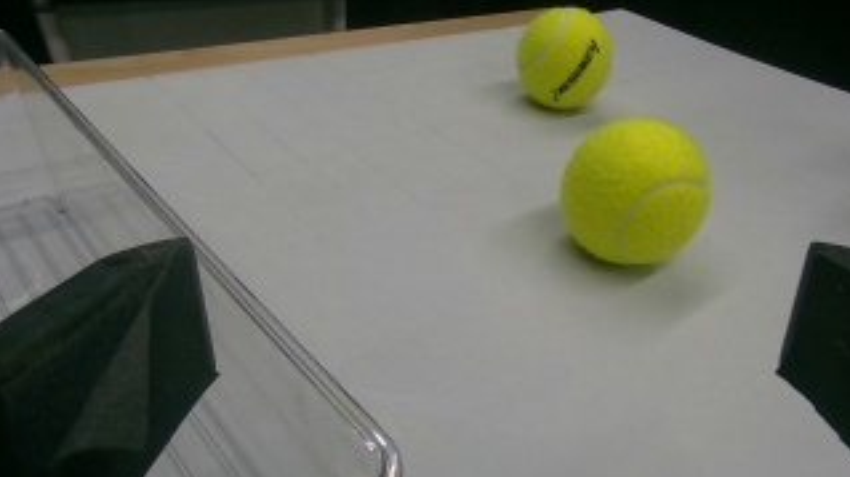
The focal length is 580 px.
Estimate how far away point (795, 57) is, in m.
0.649
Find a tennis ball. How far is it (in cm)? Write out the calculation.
Pixel: (635, 193)
Opposite edges: (560, 190), (710, 190)
Size in pixels = 710 - 560 = 150 px
True size ≈ 6.3 cm
Distance = focal length × true size / size in pixels = 580 × 6.3 / 150 = 24.4 cm
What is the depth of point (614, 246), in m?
0.253
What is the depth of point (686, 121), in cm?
43.3
